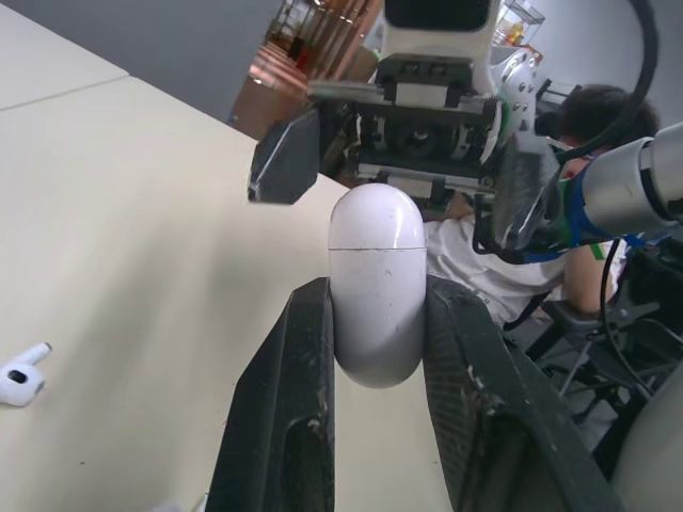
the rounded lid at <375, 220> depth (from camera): 84 millimetres.
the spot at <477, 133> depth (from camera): 160 millimetres.
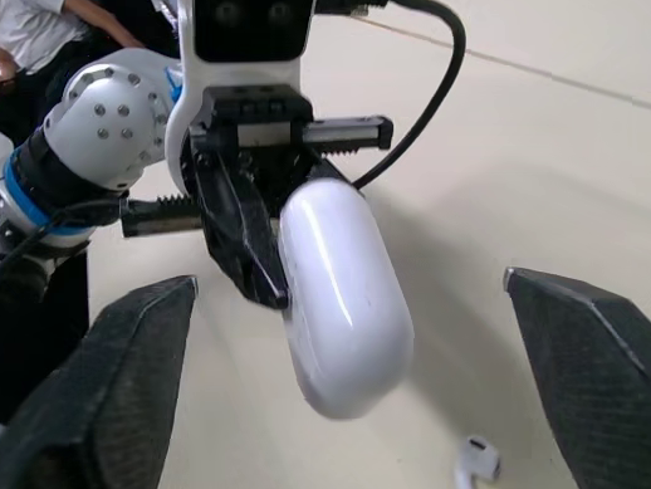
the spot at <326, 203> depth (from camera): 117 millimetres.
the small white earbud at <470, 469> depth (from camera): 199 millimetres.
